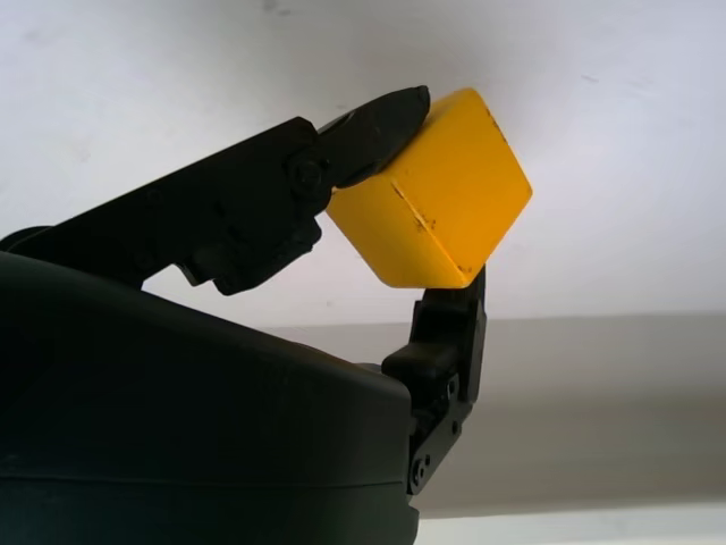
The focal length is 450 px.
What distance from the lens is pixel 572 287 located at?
20.39 inches

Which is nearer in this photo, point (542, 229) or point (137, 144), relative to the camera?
point (137, 144)

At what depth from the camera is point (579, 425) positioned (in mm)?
726

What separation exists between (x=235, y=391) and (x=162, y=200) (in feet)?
0.112

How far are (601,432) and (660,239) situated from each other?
45.0cm

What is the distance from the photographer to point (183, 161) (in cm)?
29.0

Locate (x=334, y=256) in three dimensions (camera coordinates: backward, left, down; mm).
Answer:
(-433, 37, -17)

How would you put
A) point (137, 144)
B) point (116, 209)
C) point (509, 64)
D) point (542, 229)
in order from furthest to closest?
point (542, 229)
point (137, 144)
point (509, 64)
point (116, 209)

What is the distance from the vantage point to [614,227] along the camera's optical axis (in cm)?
38.1

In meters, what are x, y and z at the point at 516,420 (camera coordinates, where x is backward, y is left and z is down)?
(-0.725, -0.235, 0.239)

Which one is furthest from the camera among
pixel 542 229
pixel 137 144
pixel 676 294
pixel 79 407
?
pixel 676 294

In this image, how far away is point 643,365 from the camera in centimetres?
74.7

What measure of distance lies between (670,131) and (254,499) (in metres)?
0.305

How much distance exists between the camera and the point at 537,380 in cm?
74.0

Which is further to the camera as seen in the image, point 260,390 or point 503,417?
point 503,417

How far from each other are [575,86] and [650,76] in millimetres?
36

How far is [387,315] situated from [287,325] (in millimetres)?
154

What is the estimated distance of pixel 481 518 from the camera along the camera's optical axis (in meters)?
0.610

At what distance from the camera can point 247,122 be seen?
0.256m

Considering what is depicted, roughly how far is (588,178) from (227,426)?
1.039 feet

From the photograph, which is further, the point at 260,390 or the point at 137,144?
the point at 137,144

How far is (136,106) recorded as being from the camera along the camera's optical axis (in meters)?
0.243

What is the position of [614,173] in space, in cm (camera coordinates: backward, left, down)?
(-30.6, -16.7, -7.0)
